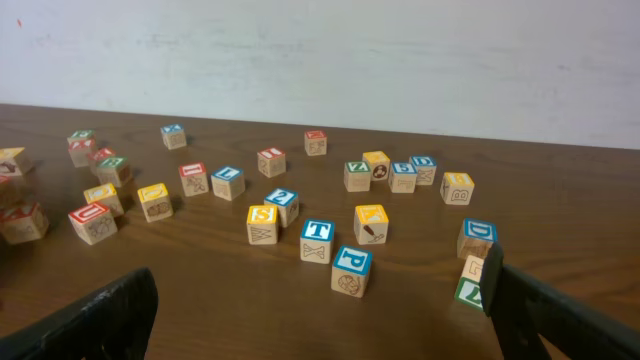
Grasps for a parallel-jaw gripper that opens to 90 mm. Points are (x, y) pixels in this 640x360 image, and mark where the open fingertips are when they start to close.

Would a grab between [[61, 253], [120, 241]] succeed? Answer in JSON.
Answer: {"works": false, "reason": "slips"}

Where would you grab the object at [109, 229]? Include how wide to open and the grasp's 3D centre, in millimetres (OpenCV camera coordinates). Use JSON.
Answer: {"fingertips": [[66, 229], [129, 224]], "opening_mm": 64, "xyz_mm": [-239, 53, 353]}

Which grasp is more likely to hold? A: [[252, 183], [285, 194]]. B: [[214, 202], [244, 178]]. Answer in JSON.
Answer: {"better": "B", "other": "finger_hits_object"}

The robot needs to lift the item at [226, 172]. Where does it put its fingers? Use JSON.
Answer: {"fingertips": [[212, 196], [246, 184]]}

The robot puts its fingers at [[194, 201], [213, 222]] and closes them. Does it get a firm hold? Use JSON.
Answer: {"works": false, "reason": "misses"}

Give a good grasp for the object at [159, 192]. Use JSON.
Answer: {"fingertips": [[134, 216], [180, 202]]}

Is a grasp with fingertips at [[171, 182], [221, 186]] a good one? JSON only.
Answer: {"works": false, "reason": "blocked"}

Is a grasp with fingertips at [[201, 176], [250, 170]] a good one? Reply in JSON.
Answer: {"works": false, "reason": "finger_hits_object"}

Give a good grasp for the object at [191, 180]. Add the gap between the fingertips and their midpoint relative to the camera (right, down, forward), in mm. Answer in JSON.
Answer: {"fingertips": [[174, 187], [216, 183]], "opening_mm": 53, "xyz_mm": [-160, 8, 427]}

